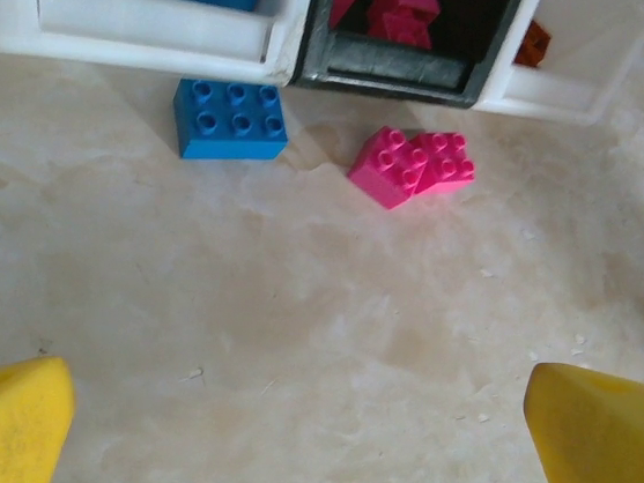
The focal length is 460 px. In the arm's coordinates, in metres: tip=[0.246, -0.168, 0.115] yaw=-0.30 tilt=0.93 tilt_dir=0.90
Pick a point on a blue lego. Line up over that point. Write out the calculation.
Blue lego: at (227, 119)
Going straight down, the gripper lands at: (182, 393)
Offset right in the picture ≈ 0.002 m
Offset up in the picture ≈ 0.115 m
Picture right, in the arm's axes = (cos(yaw), sin(yaw)) = (cos(-0.30), sin(-0.30)) = (0.955, -0.296)
Picture up, in the arm's axes = (-sin(yaw), cos(yaw)) = (0.296, 0.955)
Move = offset right × picture right + offset up × picture up = 0.002 × (0.955, -0.296) + 0.115 × (0.296, 0.955) = (0.036, 0.109) m
Goal = tip + move = (0.246, -0.168) + (0.036, 0.109) = (0.282, -0.059) m
Distance to move = √(0.036² + 0.109²) = 0.115 m
Lined up already (within 0.02 m)? 0.115 ≥ 0.02, so no
